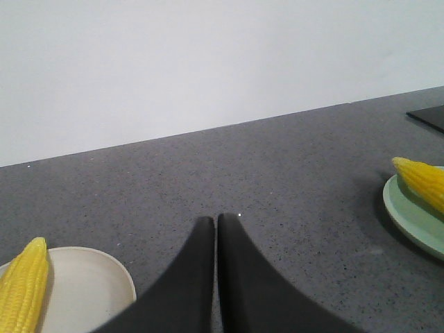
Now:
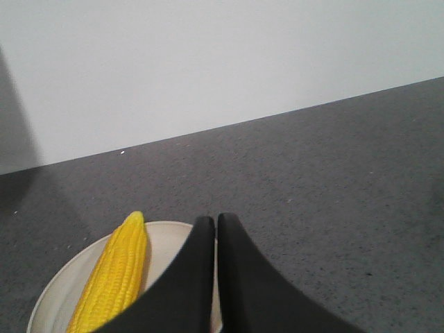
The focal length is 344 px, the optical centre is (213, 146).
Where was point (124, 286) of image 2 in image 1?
[21, 320]
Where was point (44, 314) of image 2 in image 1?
out of view
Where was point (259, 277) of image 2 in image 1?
on the gripper
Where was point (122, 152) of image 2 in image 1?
[28, 166]
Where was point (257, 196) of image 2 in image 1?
[168, 217]
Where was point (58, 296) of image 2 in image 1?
out of view
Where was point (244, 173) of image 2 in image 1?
[157, 192]
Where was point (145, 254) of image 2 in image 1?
[46, 283]
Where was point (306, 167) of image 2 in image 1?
[216, 187]
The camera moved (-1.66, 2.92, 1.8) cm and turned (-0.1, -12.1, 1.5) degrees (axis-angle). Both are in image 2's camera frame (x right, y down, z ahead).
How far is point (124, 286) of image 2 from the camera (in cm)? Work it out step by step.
Same point in image 1: (21, 320)
Lens distortion: small
Without the rotation = (21, 320) rotated by (0.1, 12.1, -1.5) degrees = (112, 308)
Disparity in y = 308 − 286 = 22 px
Pixels from centre = 308 − 146 = 162 px
Depth = (focal length × move down − pixels from centre × move ahead) ÷ disparity = (344 × 2.92 − 162 × 1.8) ÷ 22 = (1004.48 − 291.6) ÷ 22 = 712.88 ÷ 22 = 32.4 cm
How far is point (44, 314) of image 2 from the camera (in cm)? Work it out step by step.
Same point in image 1: out of view, so can't triangulate
Depth by eye ≈ 32.3 cm
